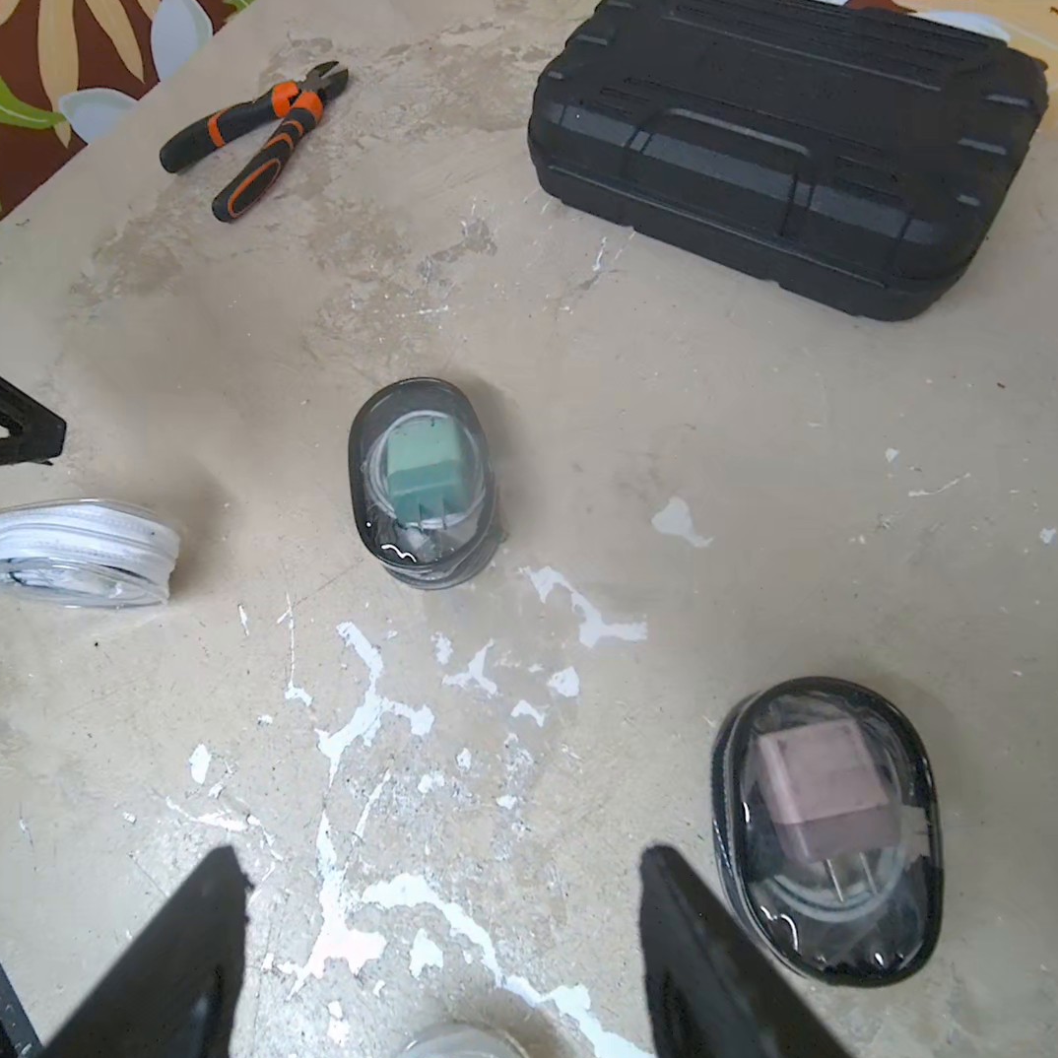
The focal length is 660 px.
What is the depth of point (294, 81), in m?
0.544
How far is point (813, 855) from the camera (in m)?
0.254
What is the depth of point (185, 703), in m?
0.357
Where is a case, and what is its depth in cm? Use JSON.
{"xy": [792, 134], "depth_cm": 33.8}
